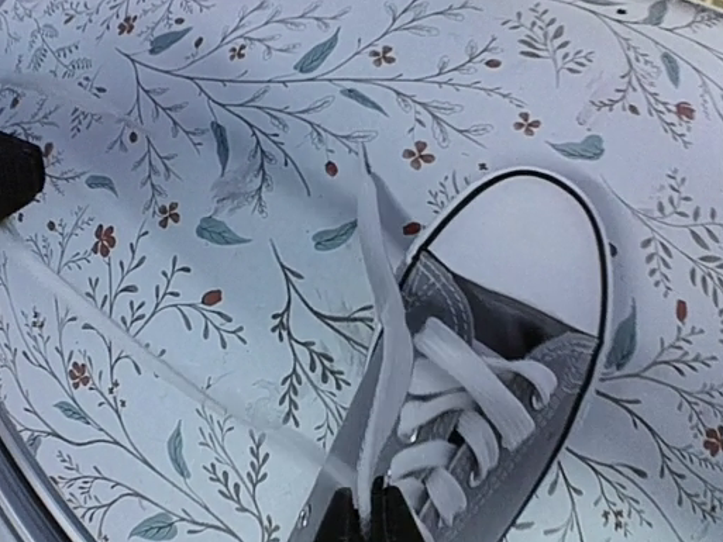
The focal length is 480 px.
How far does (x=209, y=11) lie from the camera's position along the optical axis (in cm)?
26.7

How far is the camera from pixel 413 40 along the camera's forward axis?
233mm

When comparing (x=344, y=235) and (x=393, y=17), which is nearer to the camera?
(x=344, y=235)

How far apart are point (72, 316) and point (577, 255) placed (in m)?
0.26

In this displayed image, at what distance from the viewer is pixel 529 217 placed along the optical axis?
0.17m

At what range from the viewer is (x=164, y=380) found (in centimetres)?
22.0

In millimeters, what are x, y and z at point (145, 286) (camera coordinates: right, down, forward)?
(-112, 8, 233)

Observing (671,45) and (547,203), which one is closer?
(547,203)

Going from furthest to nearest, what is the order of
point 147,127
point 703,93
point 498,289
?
1. point 147,127
2. point 703,93
3. point 498,289

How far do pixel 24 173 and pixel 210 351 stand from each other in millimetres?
126

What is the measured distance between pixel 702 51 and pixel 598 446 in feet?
0.71

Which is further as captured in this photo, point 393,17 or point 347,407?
point 393,17

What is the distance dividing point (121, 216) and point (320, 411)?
15.4cm

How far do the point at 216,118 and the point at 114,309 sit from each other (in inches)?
4.60

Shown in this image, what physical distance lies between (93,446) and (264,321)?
0.12m

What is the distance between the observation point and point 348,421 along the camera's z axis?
0.640 feet

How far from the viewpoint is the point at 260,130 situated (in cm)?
23.8

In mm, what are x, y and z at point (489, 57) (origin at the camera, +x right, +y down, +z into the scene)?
(65, -109, 222)

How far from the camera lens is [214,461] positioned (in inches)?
8.14

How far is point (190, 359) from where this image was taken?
0.22 metres

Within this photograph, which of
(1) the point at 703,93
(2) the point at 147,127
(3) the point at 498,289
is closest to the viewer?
(3) the point at 498,289

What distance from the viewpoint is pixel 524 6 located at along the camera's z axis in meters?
0.23

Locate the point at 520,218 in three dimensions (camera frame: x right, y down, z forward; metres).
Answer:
(0.059, -0.019, 0.170)
